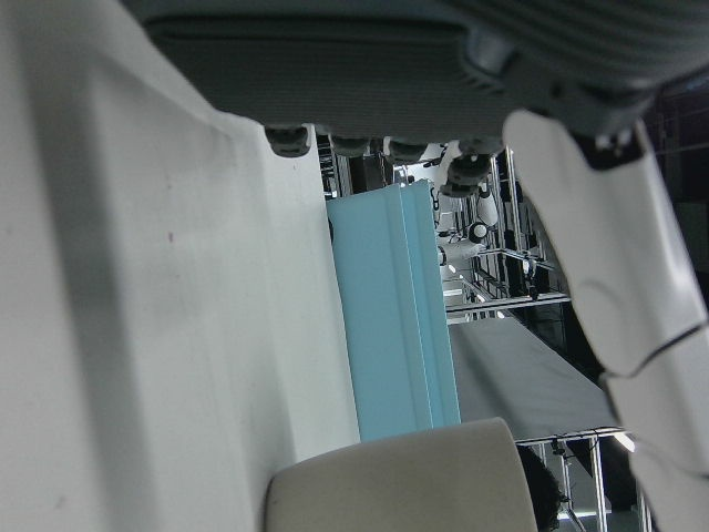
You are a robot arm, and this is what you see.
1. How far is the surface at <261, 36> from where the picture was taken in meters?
0.081 m or so.
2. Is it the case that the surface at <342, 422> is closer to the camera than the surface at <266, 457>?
No
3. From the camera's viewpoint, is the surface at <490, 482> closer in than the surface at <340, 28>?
No
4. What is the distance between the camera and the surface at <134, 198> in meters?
0.143 m.
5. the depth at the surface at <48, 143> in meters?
0.108 m or so.
